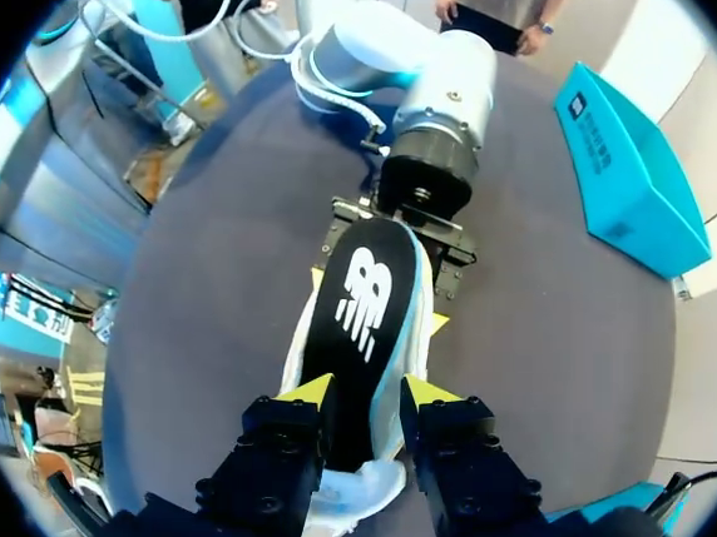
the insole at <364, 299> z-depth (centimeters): 14
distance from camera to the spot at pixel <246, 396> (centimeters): 23
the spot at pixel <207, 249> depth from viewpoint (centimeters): 28
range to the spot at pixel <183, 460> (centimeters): 20
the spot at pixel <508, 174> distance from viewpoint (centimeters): 31
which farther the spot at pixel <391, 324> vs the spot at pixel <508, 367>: spot at pixel <508, 367>
